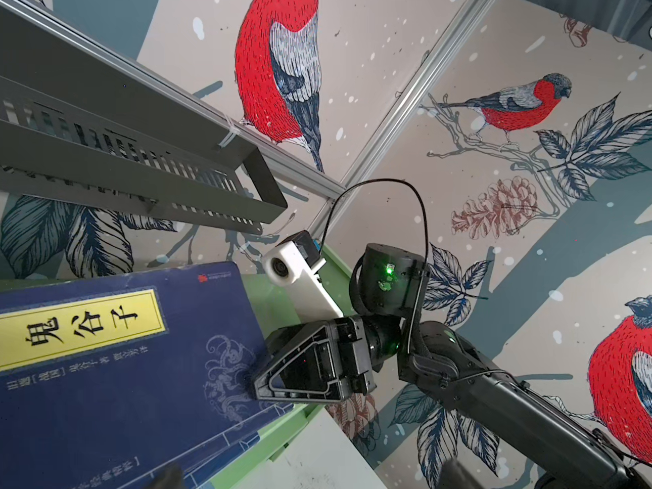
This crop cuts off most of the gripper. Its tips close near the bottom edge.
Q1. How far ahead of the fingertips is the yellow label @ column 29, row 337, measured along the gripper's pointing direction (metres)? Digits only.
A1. 0.100

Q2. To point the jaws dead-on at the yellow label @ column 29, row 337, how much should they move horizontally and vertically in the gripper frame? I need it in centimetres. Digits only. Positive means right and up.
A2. -15.7, -2.6

